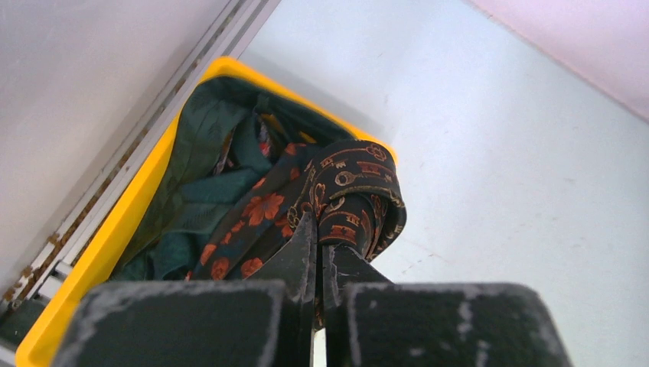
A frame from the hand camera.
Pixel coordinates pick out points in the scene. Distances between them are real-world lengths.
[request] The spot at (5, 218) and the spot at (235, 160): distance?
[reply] roughly 9.1 inches
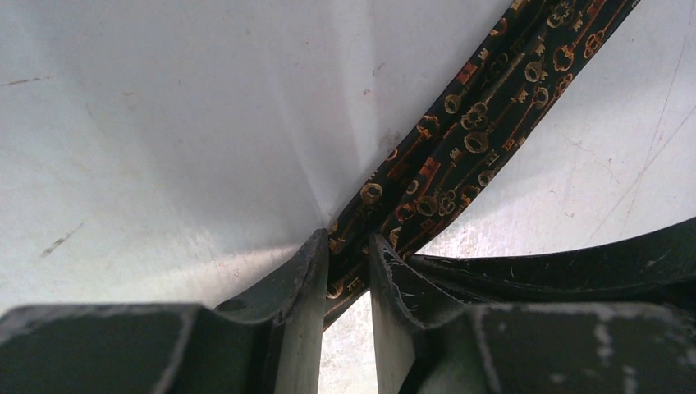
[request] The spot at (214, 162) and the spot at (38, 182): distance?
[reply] roughly 2.0 inches
